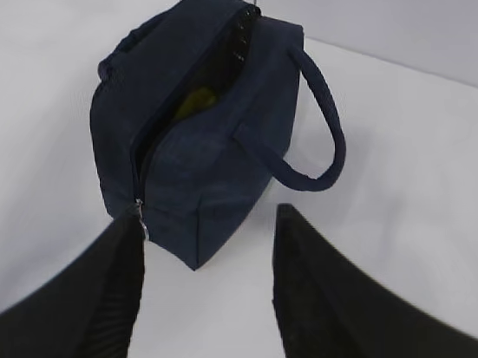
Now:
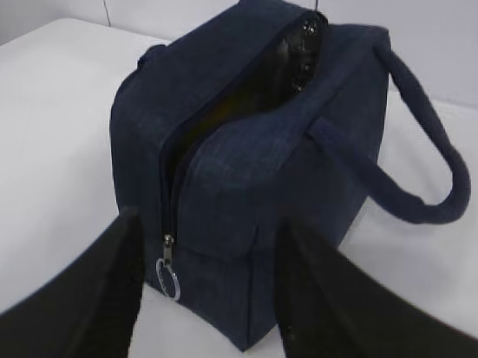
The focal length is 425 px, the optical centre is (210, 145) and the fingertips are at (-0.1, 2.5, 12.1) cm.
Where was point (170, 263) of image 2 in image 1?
[141, 218]
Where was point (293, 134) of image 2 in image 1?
[223, 138]
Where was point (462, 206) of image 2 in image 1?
[335, 177]
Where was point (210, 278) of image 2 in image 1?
[170, 226]
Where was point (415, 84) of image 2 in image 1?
[319, 78]
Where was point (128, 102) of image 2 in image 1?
[104, 108]
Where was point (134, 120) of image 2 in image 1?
[108, 122]
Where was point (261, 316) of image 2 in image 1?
[206, 248]
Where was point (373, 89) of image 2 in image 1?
[286, 85]
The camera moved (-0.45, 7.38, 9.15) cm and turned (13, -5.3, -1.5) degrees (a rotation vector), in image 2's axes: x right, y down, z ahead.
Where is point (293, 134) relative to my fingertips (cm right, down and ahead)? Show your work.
In image 1: (223, 138)
Lens distortion: small
Without the rotation = (223, 138) rotated by (-13, 5.3, 1.5) degrees = (262, 237)
Shift in y = 237 - 134 = 103 px
Pixels from centre = 237 - 145 = 92 px
Depth = (focal length * move down - pixels from centre * move ahead) / shift = (425 * 7.38 - 92 * 9.15) / 103 = (3136.5 - 841.8) / 103 = 2294.7 / 103 = 22.3 cm
Right of the camera = (x - centre x) * depth / focal length = (293 - 210) * 22.3 / 425 = 4.4 cm
Down from the camera = (y - centre y) * depth / focal length = (134 - 145) * 22.3 / 425 = -0.6 cm
Offset = (right, down, depth) - fingertips = (4.4, -0.6, 22.3) - (-0.1, 2.5, 12.1) = (4.5, -3.1, 10.2) cm
Would the fingertips close on that exact spot? no
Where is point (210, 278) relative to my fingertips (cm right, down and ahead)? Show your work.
In image 1: (170, 226)
Lens distortion: small
Without the rotation = (170, 226) rotated by (-13, 5.3, 1.5) degrees = (205, 331)
Shift in y = 331 - 278 = 53 px
Pixels from centre = 331 - 145 = 186 px
Depth = (focal length * move down - pixels from centre * move ahead) / shift = (425 * 7.38 - 186 * 9.15) / 53 = (3136.5 - 1701.9) / 53 = 1434.6 / 53 = 27.1 cm
Right of the camera = (x - centre x) * depth / focal length = (210 - 210) * 27.1 / 425 = 0.0 cm
Down from the camera = (y - centre y) * depth / focal length = (278 - 145) * 27.1 / 425 = 8.5 cm
Offset = (right, down, depth) - fingertips = (0.0, 8.5, 27.1) - (-0.1, 2.5, 12.1) = (0.1, 6.0, 15.0) cm
Would the fingertips close on that exact spot? no
